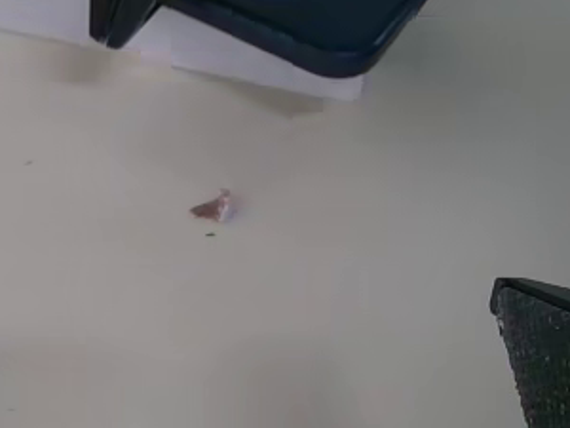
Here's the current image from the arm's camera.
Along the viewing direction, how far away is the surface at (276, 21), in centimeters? Close to 19.1 centimeters.
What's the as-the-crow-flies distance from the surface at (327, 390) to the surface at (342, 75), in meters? 0.082 meters or so.
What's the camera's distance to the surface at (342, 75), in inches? 7.6 inches or so.
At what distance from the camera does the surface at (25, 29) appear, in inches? Maybe 8.4 inches.
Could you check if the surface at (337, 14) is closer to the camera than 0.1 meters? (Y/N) N
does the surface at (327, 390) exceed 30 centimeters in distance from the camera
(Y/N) N
